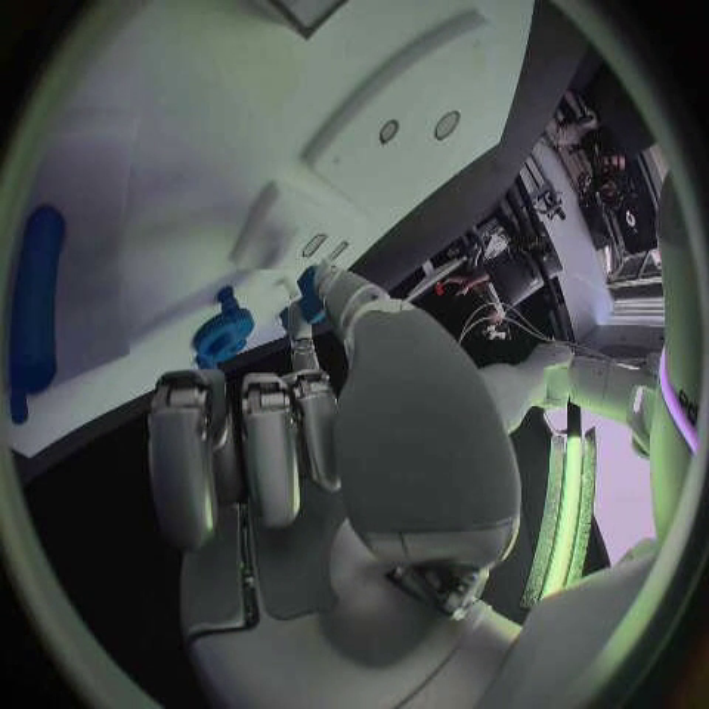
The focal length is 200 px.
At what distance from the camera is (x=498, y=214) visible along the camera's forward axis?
46.8cm

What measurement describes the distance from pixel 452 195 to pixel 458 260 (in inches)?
51.70

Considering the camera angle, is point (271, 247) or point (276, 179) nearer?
point (276, 179)

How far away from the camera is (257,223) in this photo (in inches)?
3.66

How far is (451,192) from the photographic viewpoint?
0.207 metres

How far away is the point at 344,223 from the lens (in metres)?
0.149

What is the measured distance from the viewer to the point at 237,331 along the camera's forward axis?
0.164 m

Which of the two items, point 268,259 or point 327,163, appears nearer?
point 327,163

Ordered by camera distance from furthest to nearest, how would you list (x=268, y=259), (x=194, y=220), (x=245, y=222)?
(x=268, y=259) > (x=245, y=222) > (x=194, y=220)

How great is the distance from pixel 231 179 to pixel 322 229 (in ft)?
0.261

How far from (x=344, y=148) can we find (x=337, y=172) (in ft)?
0.045

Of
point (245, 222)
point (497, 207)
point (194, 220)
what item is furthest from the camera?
point (497, 207)

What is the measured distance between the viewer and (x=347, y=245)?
0.593 ft

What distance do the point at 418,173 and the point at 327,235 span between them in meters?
0.089

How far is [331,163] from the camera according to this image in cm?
8.5

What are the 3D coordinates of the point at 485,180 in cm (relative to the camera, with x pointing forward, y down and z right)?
(21.9, -21.3, 20.8)

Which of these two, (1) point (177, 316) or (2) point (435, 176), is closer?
(1) point (177, 316)

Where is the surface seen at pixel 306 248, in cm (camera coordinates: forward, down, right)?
(14.4, -6.5, -3.3)

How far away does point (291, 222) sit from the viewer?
0.109 m

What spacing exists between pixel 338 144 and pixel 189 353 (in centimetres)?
19.5

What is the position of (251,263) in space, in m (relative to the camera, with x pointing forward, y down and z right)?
(0.116, -0.048, -0.064)

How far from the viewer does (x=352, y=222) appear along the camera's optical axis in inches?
6.03

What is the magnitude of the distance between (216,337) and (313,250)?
0.105 meters
